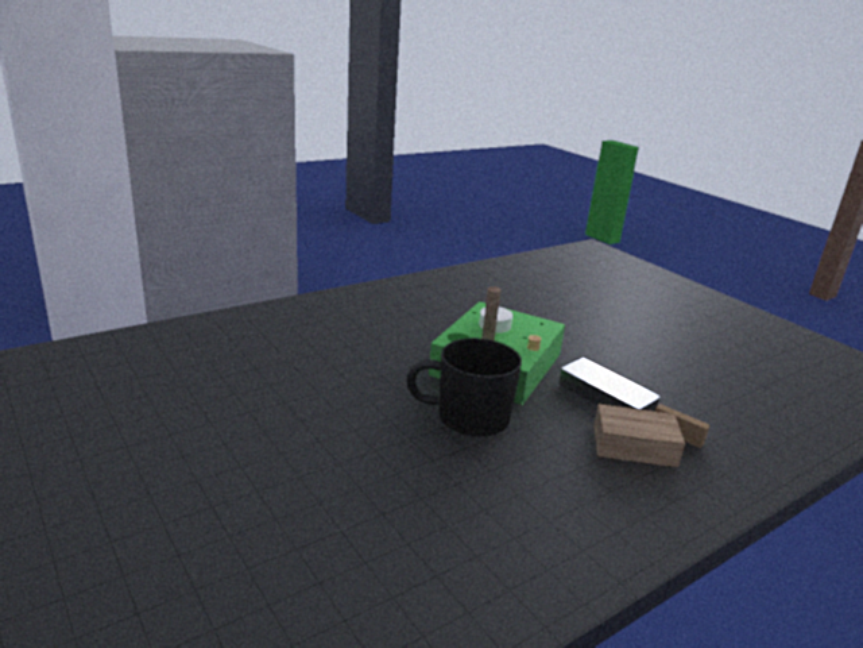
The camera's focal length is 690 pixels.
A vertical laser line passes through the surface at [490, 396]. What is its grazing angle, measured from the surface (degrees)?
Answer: 3
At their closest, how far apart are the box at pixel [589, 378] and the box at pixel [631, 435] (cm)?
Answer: 1.3
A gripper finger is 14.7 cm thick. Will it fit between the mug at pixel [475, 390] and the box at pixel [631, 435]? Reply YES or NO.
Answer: NO
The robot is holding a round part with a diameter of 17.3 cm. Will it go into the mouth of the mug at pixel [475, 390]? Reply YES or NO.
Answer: NO
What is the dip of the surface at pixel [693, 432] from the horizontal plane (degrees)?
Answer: 89
